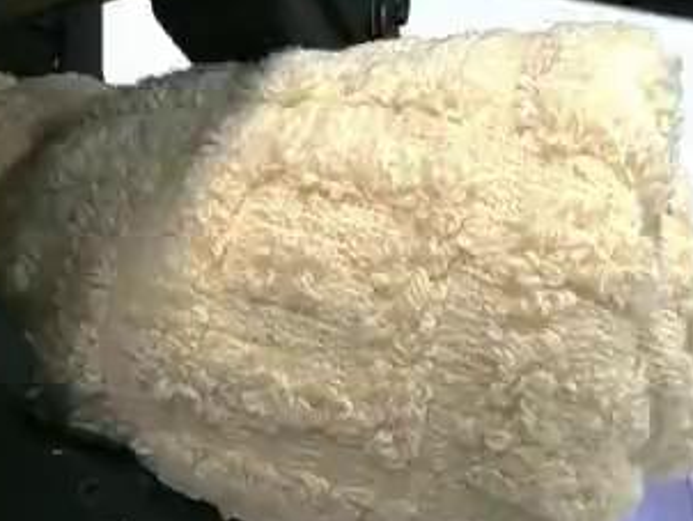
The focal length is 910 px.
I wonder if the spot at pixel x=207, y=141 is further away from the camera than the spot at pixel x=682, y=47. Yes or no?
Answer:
No
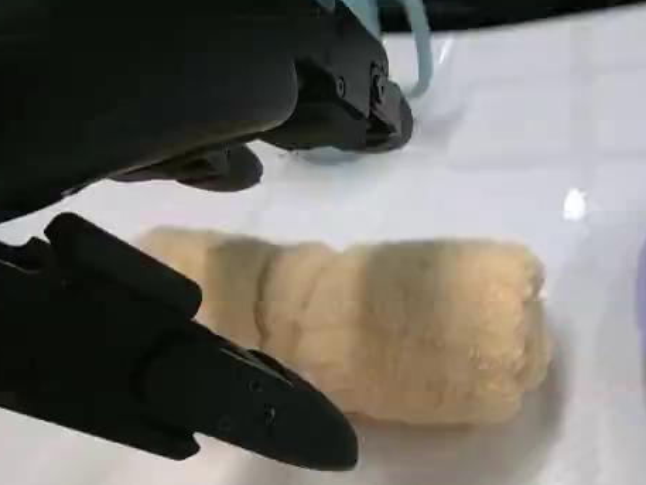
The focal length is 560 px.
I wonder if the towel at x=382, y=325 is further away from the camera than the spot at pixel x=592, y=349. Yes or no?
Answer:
No
